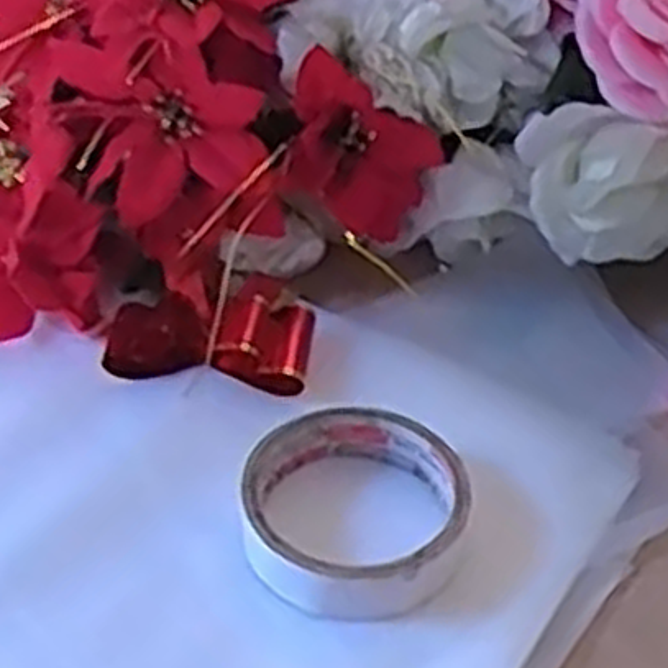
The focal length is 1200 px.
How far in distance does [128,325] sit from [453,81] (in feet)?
0.632

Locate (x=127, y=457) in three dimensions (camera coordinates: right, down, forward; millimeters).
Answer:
(-84, 50, 498)

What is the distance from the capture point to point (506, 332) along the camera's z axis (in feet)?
1.999

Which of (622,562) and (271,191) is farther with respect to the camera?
(271,191)

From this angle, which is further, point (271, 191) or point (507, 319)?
point (507, 319)

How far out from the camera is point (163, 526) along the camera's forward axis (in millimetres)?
467

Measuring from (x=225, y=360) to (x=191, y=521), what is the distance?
86 mm

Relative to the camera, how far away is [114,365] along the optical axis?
0.538 meters

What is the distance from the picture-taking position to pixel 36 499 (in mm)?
477

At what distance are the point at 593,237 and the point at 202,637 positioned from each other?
0.842 feet

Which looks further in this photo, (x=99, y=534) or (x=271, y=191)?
(x=271, y=191)

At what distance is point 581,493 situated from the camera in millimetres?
494

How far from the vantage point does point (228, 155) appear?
0.558 metres

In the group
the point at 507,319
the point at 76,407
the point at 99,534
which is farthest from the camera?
the point at 507,319

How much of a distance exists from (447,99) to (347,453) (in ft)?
0.604

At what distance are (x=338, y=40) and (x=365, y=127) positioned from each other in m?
0.045

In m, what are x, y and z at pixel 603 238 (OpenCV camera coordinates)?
(0.126, -0.045, 0.556)

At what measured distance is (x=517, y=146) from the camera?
557 mm

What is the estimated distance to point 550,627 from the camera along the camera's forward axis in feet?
1.458

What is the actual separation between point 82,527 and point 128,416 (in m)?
0.068

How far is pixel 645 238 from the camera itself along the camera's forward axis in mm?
559

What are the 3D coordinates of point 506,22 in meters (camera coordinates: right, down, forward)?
(0.082, -0.148, 0.564)

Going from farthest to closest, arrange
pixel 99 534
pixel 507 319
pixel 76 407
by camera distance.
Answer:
pixel 507 319, pixel 76 407, pixel 99 534
